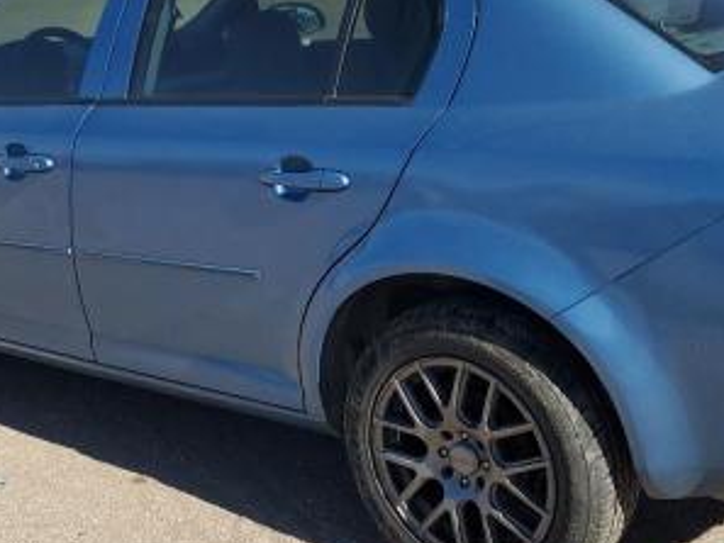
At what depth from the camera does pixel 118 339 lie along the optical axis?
3817mm

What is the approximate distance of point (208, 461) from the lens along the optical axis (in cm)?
410

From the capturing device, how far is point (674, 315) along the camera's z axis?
8.91 ft

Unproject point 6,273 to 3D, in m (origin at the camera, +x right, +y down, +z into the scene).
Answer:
(-1.12, 0.01, 4.05)

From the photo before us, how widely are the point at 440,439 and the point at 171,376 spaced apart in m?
0.93

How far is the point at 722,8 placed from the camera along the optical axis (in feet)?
10.8

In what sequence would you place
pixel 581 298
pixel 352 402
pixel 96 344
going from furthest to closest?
pixel 96 344
pixel 352 402
pixel 581 298

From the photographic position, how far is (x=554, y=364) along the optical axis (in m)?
2.92

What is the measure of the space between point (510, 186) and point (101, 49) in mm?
1511

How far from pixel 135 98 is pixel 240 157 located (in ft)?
1.70

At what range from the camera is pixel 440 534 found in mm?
3259

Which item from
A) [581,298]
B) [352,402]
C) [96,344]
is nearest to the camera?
[581,298]

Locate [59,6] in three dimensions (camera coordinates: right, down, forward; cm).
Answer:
(-97, -85, 413)

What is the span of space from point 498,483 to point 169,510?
114 centimetres

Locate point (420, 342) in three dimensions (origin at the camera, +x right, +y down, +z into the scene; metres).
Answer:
(0.14, 0.17, 3.09)

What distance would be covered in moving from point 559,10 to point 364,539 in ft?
5.04

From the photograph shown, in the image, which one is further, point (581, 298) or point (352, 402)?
point (352, 402)

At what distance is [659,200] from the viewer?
269cm

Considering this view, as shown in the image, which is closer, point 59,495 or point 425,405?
point 425,405

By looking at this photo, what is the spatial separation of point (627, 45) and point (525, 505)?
3.63 feet

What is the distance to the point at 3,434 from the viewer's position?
173 inches

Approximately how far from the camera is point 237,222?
338 cm
